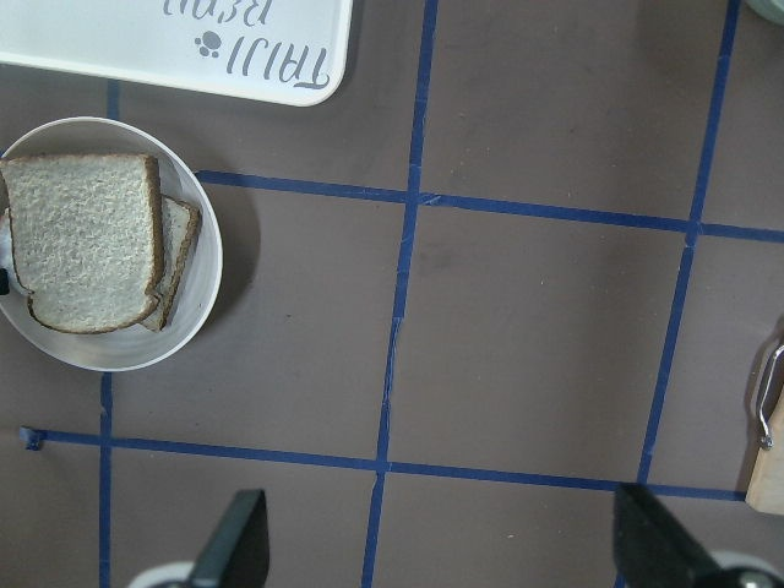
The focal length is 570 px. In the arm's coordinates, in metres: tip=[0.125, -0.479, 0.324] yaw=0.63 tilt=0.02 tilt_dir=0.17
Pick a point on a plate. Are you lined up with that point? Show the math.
Plate: at (131, 348)
Spot straight below the gripper: (403, 316)
Offset right in the image ≈ -0.225 m
Offset up in the image ≈ -0.019 m
Image right, in the arm's axes = (cos(yaw), sin(yaw)) = (cos(0.63), sin(0.63)) = (0.808, 0.589)
Image up, in the arm's axes = (-sin(yaw), cos(yaw)) = (-0.589, 0.808)
Move = offset right * image right + offset up * image up = -0.225 * (0.808, 0.589) + (-0.019) * (-0.589, 0.808) = (-0.171, -0.148) m
Goal = tip + move = (0.125, -0.479) + (-0.171, -0.148) = (-0.046, -0.627) m
Distance to move = sqrt((-0.171)^2 + (-0.148)^2) = 0.226 m
Lined up (within 0.02 m)? 0.226 >= 0.02, so no
